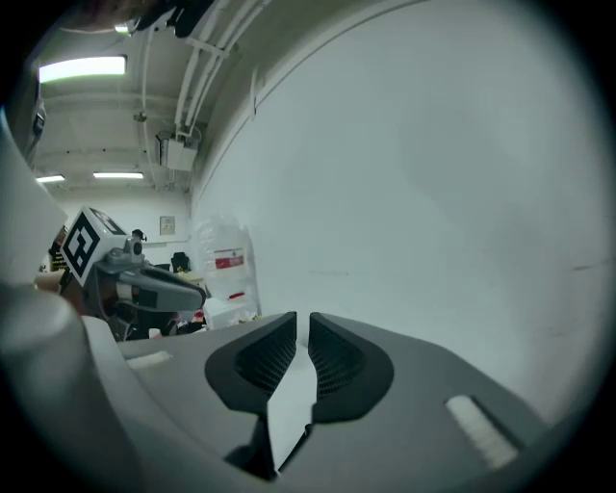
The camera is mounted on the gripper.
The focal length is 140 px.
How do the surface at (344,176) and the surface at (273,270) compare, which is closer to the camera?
surface at (344,176)

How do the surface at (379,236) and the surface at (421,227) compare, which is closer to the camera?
surface at (421,227)

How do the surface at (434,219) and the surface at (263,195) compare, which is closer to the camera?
surface at (434,219)

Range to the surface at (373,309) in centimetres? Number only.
36.9

